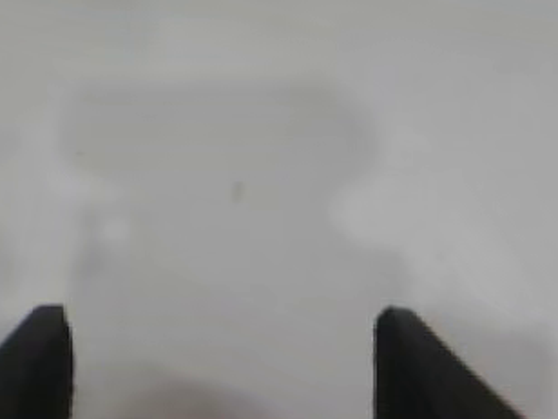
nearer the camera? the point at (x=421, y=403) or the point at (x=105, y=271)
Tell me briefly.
Closer: the point at (x=421, y=403)
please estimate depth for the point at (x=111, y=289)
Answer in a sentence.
The camera is 0.232 m from the point at (x=111, y=289).
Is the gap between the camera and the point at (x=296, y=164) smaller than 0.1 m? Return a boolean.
false
